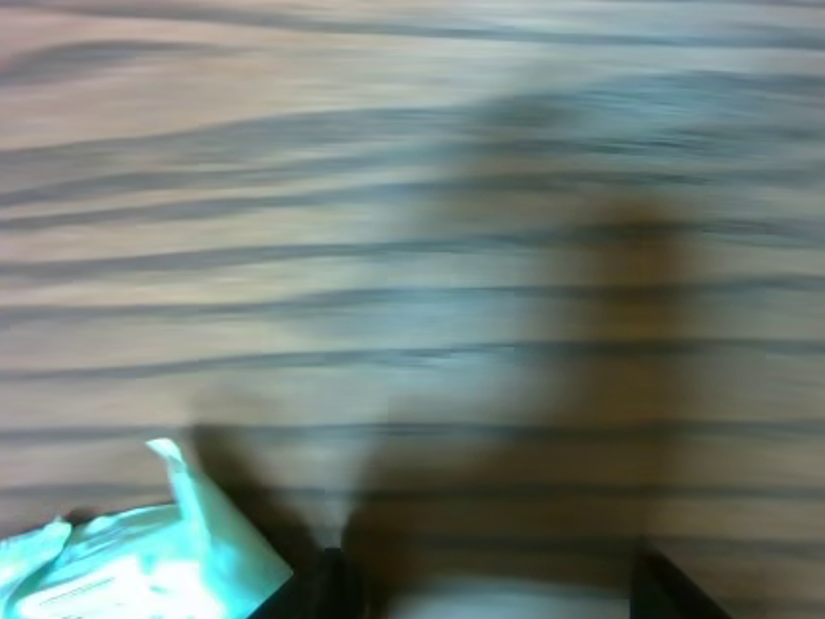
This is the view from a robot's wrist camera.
What is the depth value of the teal packet at (101, 602)? Roughly is fine. -> about 9cm
lateral delta fingertips to the teal packet at (101, 602)
Roughly is fine. -> 6cm left
